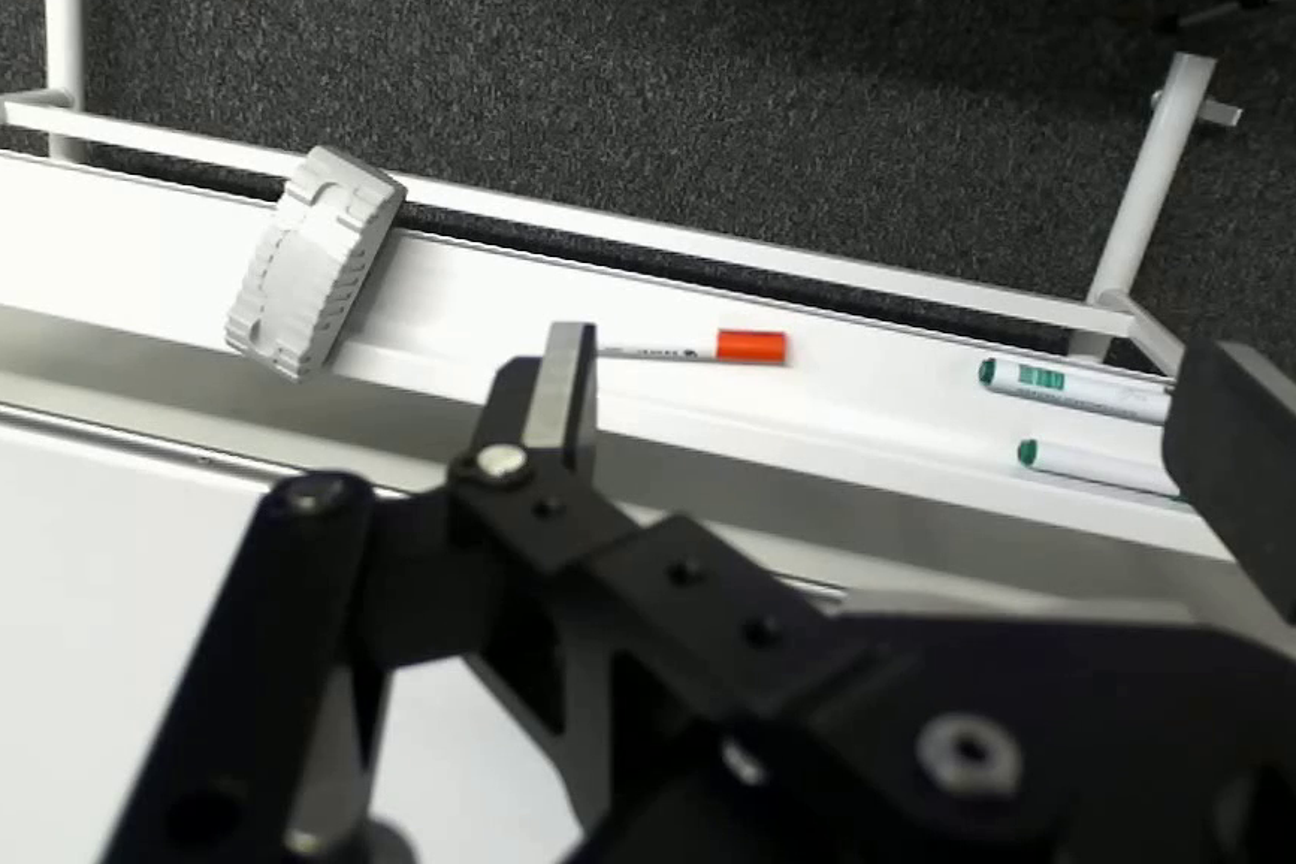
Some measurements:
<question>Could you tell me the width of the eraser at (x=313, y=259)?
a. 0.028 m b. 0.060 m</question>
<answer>b</answer>
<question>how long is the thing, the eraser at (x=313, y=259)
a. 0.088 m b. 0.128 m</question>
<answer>b</answer>
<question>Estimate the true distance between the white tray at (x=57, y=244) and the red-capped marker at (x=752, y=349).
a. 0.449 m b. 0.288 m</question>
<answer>a</answer>
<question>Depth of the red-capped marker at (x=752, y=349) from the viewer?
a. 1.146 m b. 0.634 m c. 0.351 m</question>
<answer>b</answer>
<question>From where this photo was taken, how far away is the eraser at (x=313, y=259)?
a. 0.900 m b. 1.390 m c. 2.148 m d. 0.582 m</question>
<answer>d</answer>
